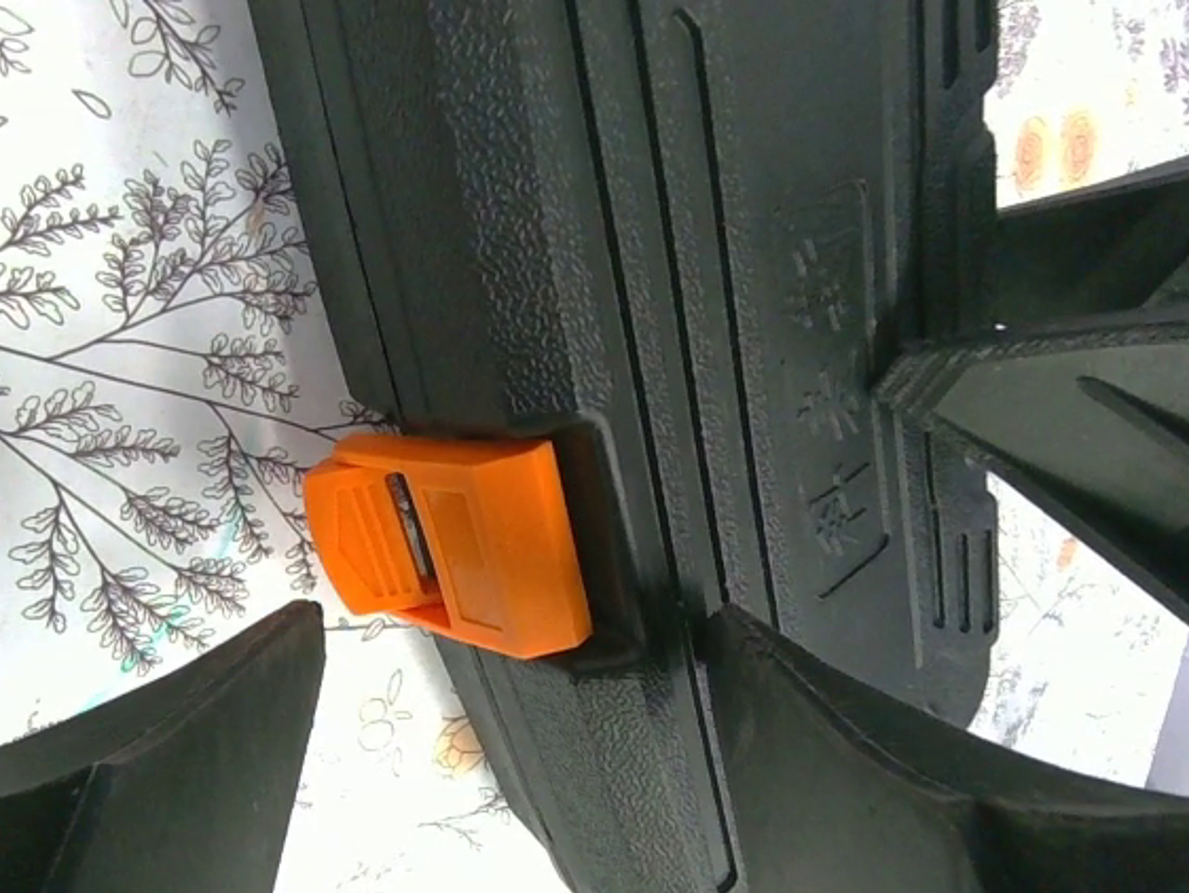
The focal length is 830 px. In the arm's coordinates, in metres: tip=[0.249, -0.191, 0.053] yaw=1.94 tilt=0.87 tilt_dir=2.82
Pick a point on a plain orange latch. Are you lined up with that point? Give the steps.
Plain orange latch: pixel (438, 534)
Where the gripper would land if lowered vertically: (511, 621)
Error right in the picture ≈ -0.014 m
Error up in the picture ≈ 0.018 m
Picture right, in the arm's axes = (cos(yaw), sin(yaw)) = (cos(1.94), sin(1.94)) = (-0.361, 0.933)
Picture up, in the arm's axes = (-sin(yaw), cos(yaw)) = (-0.933, -0.361)
Move = error right · picture right + error up · picture up = -0.014 · (-0.361, 0.933) + 0.018 · (-0.933, -0.361) = (-0.012, -0.020) m
Target = tip + move = (0.249, -0.191) + (-0.012, -0.020) = (0.237, -0.211) m
Distance to move = √((-0.012)² + (-0.020)²) = 0.023 m
Lined up (within 0.02 m)? 0.023 ≥ 0.02, so no
